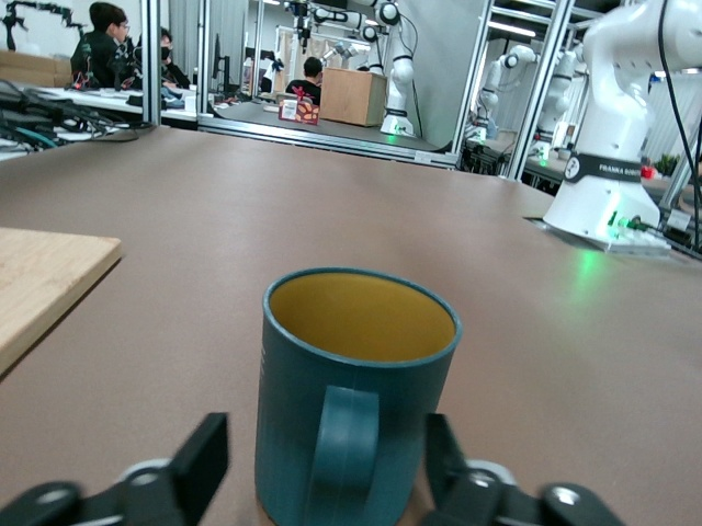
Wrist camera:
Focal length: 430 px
How far is the handle @ (347, 435) displaced sideways from the gripper fingers (cm)?
Answer:
0.8 right
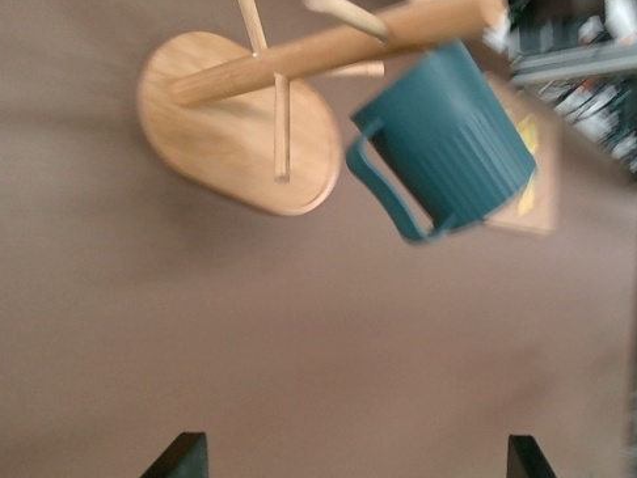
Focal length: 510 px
How far is the teal cup @ (438, 126) displaced sideways from the gripper fingers (cm)?
Answer:
3.6 right
